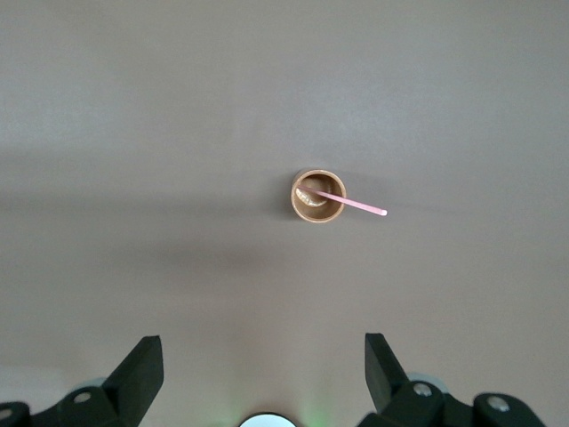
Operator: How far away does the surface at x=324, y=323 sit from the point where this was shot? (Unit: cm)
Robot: I'd estimate 69.0 cm.
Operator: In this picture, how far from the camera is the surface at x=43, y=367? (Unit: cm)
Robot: The surface at x=43, y=367 sits about 72.8 cm away.
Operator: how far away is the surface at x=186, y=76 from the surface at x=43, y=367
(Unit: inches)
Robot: Estimated: 26.7 in.
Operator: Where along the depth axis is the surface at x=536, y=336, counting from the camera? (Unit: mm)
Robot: It's about 681 mm away.
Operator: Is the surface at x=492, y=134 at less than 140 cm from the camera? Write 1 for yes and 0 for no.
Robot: 1
